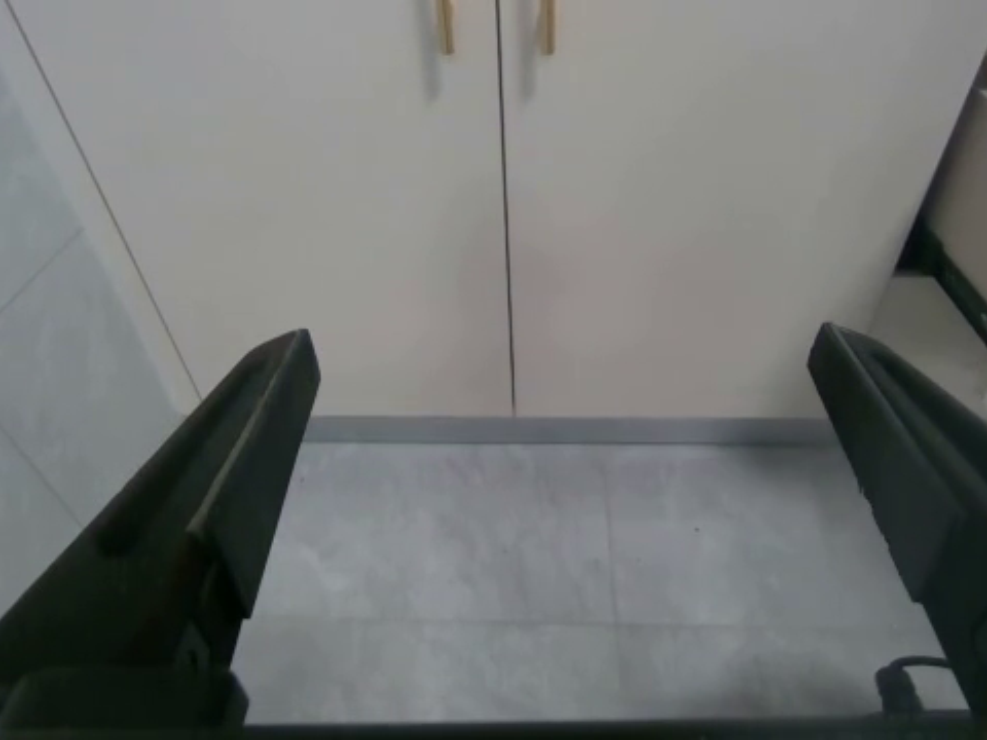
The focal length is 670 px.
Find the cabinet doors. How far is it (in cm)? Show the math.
Location: (685, 186)
Edges: (508, 208), (916, 208)
Apparent size = 916 - 508 = 408 px
True size ~ 41.2 cm
Distance = focal length * true size / apparent size = 670 * 41.2 / 408 = 67.7 cm
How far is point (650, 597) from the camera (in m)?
0.846
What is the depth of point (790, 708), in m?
0.739
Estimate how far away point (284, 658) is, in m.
0.798
